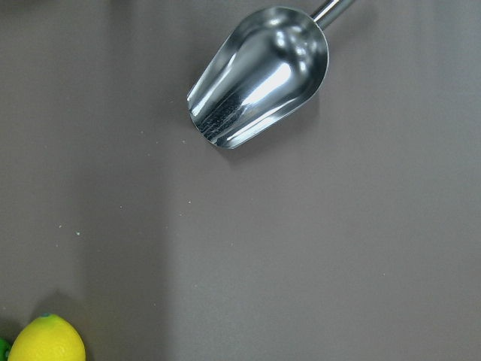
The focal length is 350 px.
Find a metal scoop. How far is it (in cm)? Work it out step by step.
Position in the image: (269, 67)
Edge pixels: (233, 33), (313, 95)
Size in pixels = sqrt((313 - 233)^2 + (95 - 33)^2) = 101 px
Real size: about 9.5 cm
Distance from the camera = focal length * real size / size in pixels = 350 * 9.5 / 101 = 32.9 cm
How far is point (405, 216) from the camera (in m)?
0.370
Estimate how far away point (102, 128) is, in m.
0.359
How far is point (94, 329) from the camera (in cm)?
35.8
